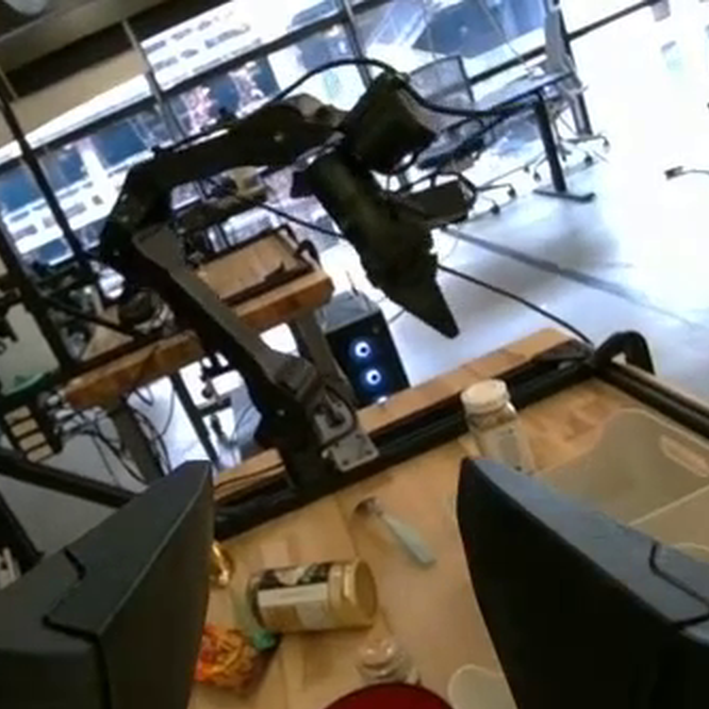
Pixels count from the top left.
The way the jar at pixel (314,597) must go, vertically in the frame, to land at the white bin at pixel (654,477) is up.
Since the jar won't move, the white bin at pixel (654,477) must go to the left in the image to meet it.
